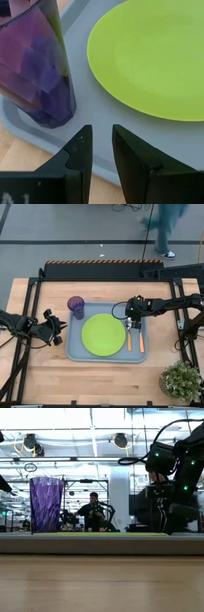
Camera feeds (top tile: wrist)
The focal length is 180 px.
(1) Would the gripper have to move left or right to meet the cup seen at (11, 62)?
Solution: left
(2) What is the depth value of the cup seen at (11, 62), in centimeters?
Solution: ~12.4 cm
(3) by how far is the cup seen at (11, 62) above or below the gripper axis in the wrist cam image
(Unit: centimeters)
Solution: up by 3.9 cm
